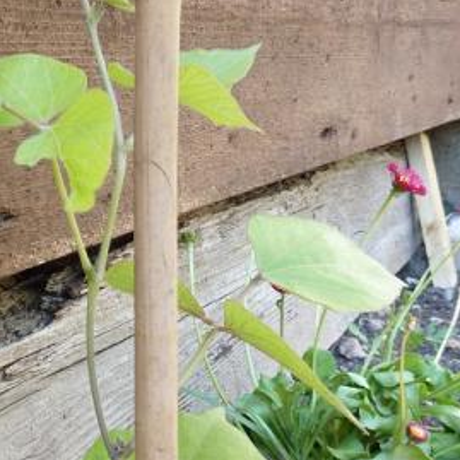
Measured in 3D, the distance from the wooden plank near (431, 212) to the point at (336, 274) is 45 inches.
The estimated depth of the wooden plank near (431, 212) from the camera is 61 inches.
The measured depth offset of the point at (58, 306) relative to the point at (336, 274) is 9 inches.
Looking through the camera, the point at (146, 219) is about 17 inches away.
